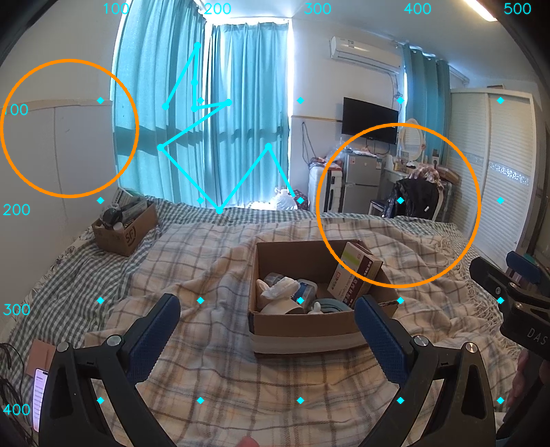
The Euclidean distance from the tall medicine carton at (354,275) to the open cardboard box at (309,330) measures 14 cm.
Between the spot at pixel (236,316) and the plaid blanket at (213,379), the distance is 13 cm.
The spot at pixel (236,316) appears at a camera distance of 36 cm.
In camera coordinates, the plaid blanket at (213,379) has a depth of 26 cm.
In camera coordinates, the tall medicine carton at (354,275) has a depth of 34 cm.
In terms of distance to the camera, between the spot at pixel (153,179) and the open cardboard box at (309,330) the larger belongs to the spot at pixel (153,179).
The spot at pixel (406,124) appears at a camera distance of 188 cm.
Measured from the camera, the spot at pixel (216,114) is 207 cm away.
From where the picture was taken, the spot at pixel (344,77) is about 177 cm away.
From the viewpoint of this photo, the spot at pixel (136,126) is 91 cm away.
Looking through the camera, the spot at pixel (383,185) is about 213 cm away.
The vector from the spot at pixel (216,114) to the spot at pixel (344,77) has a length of 151 cm.
